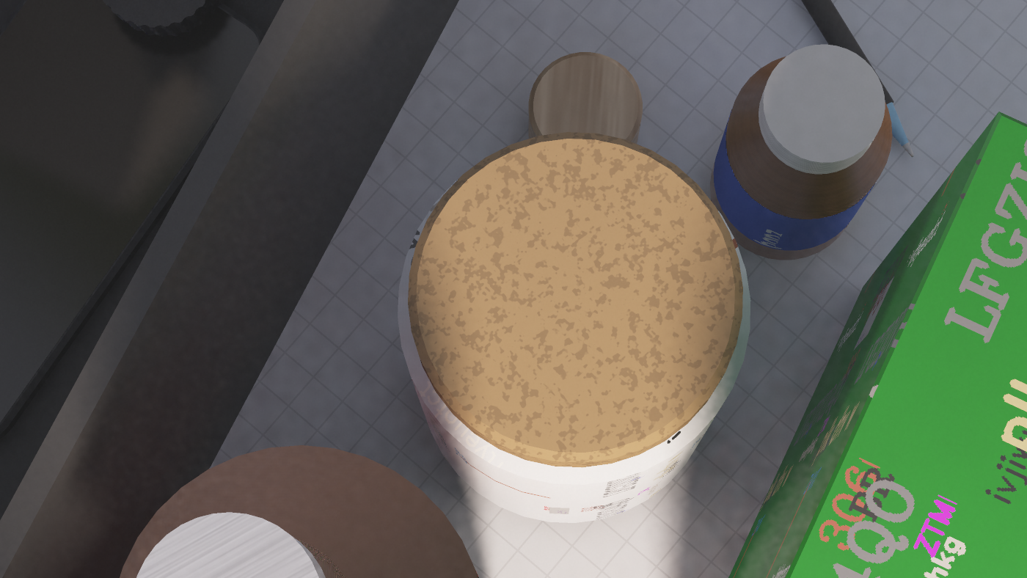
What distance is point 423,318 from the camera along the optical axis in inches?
21.54

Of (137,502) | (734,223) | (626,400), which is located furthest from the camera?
(734,223)

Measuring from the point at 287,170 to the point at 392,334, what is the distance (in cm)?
11.1

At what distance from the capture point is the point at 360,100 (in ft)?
2.084

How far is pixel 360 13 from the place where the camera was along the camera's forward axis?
0.582 m

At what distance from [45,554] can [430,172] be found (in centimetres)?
20.1

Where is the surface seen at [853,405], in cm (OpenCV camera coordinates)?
(7.1, 2.4, 50.8)

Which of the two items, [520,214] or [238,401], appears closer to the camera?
[520,214]

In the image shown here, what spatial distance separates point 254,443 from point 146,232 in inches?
2.63

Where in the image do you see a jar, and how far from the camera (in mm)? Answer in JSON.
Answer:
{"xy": [572, 323], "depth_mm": 547}

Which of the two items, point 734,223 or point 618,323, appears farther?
point 734,223

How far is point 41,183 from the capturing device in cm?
68.6

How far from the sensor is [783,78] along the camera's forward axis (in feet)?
1.970

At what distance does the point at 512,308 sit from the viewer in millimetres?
547

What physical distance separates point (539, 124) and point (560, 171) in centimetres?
11.7

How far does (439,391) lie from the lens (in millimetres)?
546

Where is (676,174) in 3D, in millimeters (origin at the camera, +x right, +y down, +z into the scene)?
(37, -26, 552)

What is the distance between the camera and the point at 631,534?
2.228 ft
